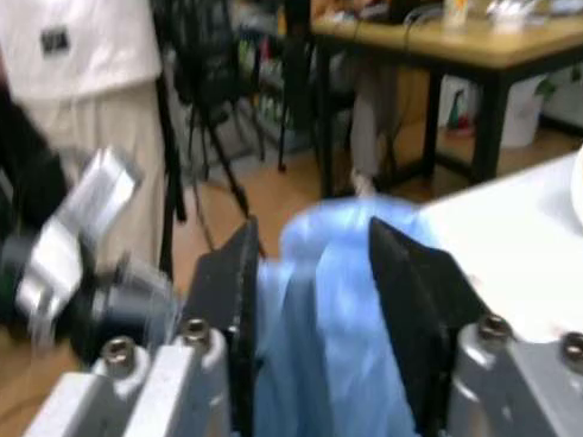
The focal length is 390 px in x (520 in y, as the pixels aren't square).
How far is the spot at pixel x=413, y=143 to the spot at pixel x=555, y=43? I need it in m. 1.58
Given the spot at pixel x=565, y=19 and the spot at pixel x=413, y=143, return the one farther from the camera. spot at pixel x=413, y=143
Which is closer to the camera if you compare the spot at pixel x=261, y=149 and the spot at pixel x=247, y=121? spot at pixel x=261, y=149
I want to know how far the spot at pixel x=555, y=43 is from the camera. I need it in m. 1.06
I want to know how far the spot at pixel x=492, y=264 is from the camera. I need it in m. 0.31
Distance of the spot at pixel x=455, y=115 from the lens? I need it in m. 2.70
